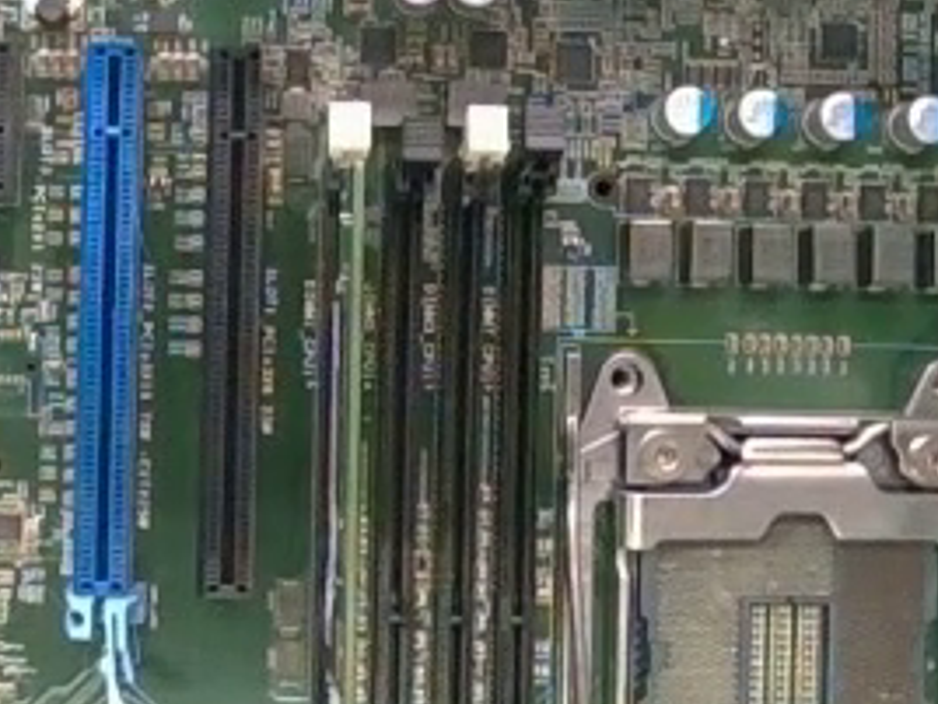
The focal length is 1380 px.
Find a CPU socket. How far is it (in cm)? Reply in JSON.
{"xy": [778, 639], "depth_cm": 23.6}
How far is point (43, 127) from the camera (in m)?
0.236
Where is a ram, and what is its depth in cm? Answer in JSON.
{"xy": [344, 481], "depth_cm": 23.4}
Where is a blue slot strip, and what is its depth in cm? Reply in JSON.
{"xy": [103, 327], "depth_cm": 23.0}
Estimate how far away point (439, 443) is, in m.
0.235
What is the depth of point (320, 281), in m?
0.236
